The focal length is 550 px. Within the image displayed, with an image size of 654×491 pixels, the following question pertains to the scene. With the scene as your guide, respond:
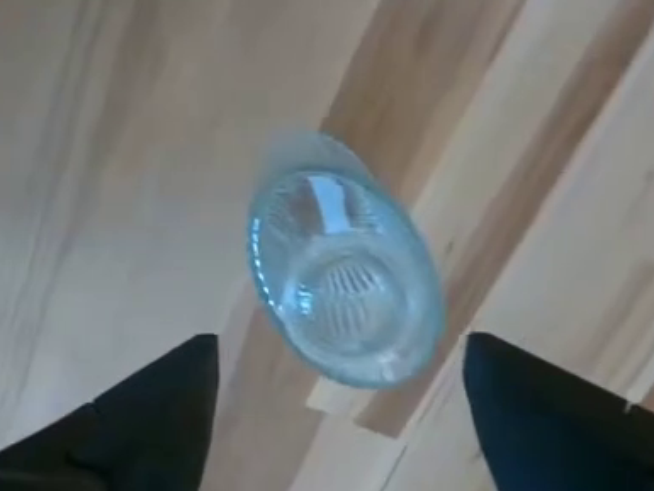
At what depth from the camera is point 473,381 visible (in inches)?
4.00

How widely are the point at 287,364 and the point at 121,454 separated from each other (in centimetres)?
16.6

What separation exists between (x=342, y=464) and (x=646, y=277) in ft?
0.482

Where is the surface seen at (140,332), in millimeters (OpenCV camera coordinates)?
(-74, 34, 213)

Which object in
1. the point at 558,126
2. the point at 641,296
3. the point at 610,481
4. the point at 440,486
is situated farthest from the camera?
the point at 440,486

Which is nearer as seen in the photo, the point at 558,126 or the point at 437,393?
the point at 558,126

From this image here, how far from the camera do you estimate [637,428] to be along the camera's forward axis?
6.9 centimetres

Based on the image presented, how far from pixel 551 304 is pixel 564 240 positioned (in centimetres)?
2.7

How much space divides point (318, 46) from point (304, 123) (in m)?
0.026

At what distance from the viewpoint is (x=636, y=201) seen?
213 mm

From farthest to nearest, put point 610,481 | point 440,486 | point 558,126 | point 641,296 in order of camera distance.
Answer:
point 440,486
point 641,296
point 558,126
point 610,481

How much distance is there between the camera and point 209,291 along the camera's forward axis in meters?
0.210

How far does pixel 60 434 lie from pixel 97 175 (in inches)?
5.90

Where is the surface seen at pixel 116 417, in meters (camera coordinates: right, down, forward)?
(-0.026, 0.021, 0.066)

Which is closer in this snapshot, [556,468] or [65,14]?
[556,468]

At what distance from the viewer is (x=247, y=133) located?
0.636 feet

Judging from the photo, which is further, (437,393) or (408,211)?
(437,393)

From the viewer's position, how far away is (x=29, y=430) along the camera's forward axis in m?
0.222

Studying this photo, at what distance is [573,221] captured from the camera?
0.214 meters

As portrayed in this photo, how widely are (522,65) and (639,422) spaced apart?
15.2cm

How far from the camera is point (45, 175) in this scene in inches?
7.56

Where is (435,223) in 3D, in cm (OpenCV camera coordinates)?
(4.0, -0.8, 20.9)

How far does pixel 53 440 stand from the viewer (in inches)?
2.34
